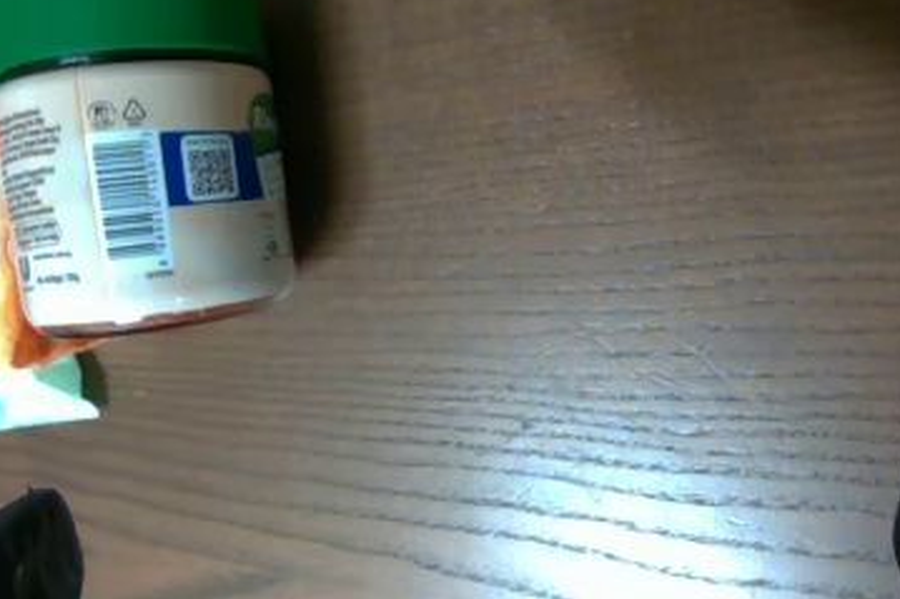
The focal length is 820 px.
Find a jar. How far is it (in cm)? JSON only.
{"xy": [131, 104], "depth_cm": 18.0}
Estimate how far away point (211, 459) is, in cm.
25.6
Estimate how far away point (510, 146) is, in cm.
20.8
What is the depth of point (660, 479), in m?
0.204
